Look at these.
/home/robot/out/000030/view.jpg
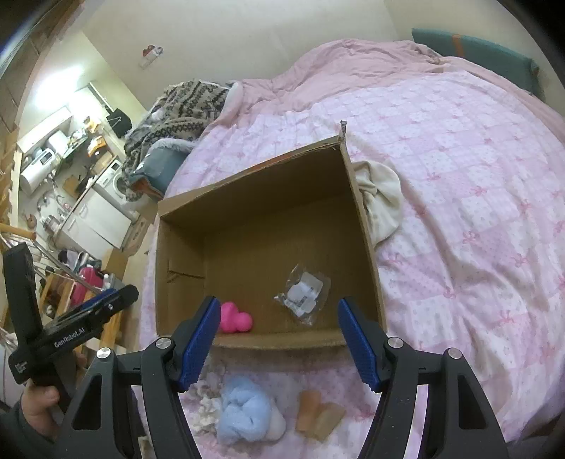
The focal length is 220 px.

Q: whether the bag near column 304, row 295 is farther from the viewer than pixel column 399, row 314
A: Yes
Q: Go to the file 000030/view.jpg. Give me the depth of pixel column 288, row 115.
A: 75.5 cm
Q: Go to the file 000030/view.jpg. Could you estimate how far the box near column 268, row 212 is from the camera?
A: 32.6 cm
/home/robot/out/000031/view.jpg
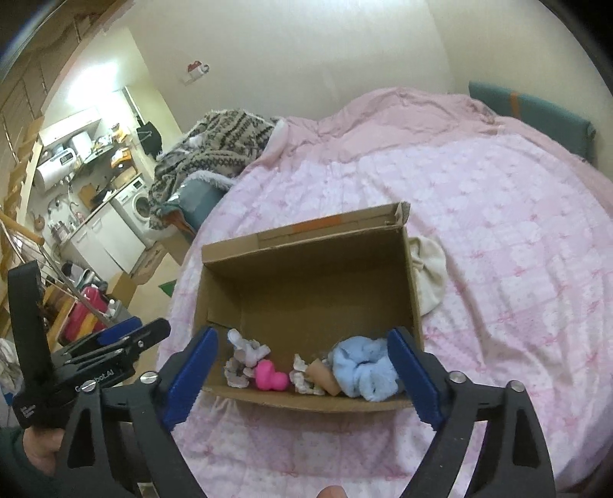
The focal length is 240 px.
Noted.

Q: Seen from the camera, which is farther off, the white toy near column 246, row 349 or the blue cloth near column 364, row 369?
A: The white toy
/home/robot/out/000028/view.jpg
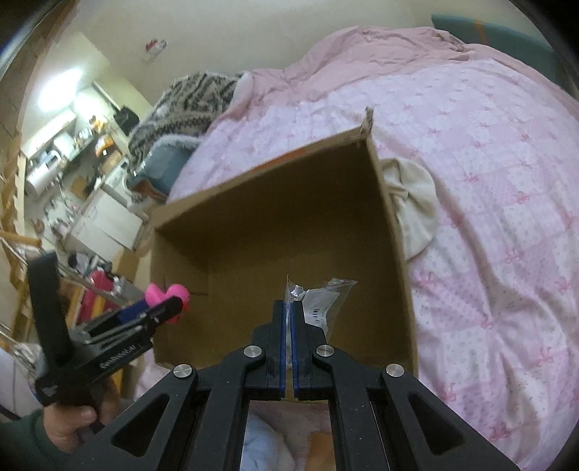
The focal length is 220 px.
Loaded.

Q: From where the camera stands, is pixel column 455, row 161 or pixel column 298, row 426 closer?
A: Pixel column 298, row 426
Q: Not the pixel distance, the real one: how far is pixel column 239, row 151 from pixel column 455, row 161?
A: 53.4 cm
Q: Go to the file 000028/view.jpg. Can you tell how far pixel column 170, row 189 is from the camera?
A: 54.8 cm
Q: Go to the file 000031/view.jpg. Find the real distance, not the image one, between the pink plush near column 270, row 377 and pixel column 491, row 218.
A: 49.9 cm
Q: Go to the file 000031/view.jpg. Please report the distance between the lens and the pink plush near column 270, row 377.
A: 29.4 cm
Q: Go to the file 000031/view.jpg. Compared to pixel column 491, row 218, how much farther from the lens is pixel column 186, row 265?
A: 17.9 cm
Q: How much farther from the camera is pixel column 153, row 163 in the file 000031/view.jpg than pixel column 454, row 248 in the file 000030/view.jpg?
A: 232.9 cm
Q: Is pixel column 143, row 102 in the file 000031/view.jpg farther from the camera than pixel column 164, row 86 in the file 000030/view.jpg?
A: Yes
